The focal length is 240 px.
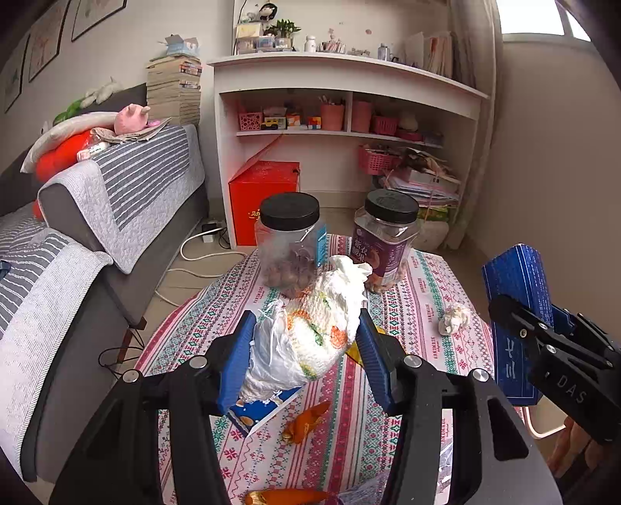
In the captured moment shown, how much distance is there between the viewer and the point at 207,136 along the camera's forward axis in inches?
38.89

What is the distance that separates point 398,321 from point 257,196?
69.4 centimetres

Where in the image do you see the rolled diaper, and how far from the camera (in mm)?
(311,335), 97 mm

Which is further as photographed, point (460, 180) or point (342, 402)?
point (460, 180)

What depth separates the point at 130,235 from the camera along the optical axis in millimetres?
544

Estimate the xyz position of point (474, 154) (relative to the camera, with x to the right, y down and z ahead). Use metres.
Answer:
(0.680, -0.411, 0.720)

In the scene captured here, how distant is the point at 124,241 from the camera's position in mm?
521

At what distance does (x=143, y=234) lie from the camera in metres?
0.608

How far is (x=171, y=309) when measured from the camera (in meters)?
0.694

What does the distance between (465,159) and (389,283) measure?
77.3 centimetres

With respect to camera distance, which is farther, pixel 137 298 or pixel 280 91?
pixel 280 91

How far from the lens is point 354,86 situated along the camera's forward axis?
607mm

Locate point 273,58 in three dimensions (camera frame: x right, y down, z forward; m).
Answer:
(-0.097, -0.590, 0.525)

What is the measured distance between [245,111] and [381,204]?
33.40 inches

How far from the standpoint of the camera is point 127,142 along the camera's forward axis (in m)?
0.494

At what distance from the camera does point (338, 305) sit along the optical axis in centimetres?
10.4

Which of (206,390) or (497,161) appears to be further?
(497,161)

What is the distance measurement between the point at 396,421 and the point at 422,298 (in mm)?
237
